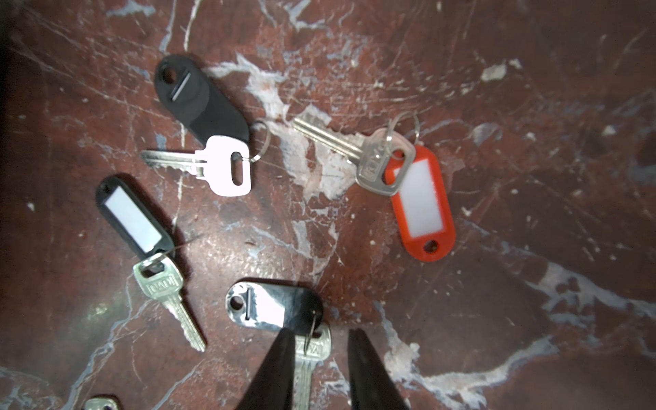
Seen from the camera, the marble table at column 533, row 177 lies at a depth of 99 mm.
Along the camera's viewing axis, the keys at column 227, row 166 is 104 mm out.
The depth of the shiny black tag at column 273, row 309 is 113 mm.
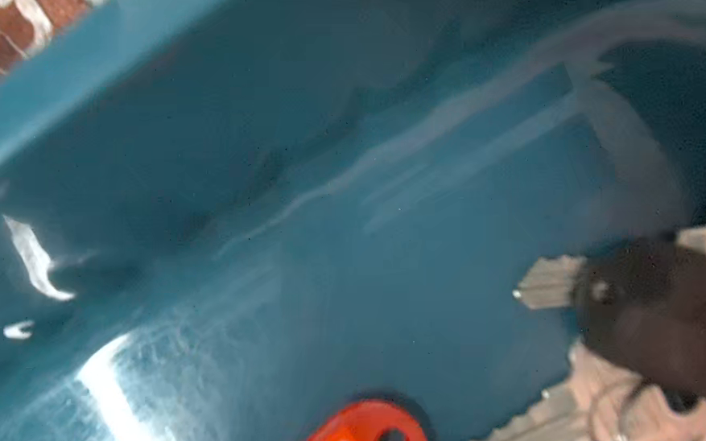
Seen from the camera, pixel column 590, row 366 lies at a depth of 105 mm.
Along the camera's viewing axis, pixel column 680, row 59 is 107 mm out.
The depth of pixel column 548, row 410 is 105 mm.
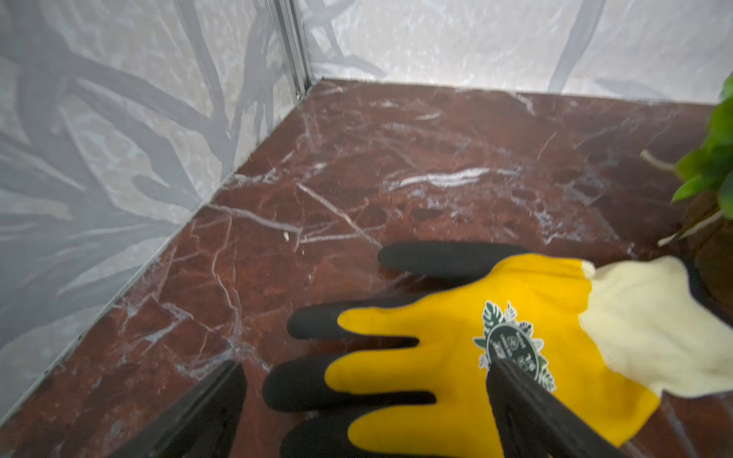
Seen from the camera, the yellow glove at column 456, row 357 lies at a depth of 128 mm.
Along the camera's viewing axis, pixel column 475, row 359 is 127 mm out.
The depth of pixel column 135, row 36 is 233 mm.
